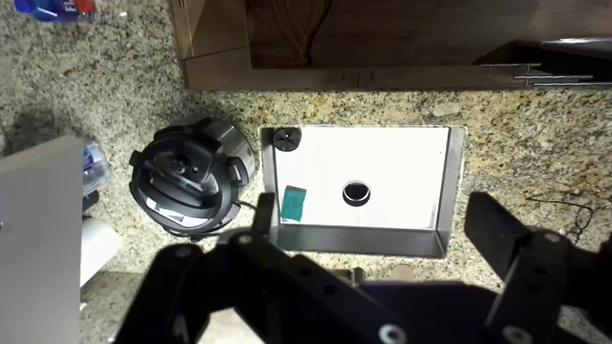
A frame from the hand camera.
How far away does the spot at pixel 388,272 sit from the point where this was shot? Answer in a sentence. It's about 41.8 in away.
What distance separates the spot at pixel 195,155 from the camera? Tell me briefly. 27.7 in or so.
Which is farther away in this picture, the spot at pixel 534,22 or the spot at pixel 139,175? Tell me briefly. the spot at pixel 534,22
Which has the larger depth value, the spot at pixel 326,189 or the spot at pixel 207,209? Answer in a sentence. The spot at pixel 326,189 is further.
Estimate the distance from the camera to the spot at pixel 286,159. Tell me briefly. 44.1 in from the camera.
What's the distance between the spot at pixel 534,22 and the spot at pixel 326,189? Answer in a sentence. It's about 46.3 in.
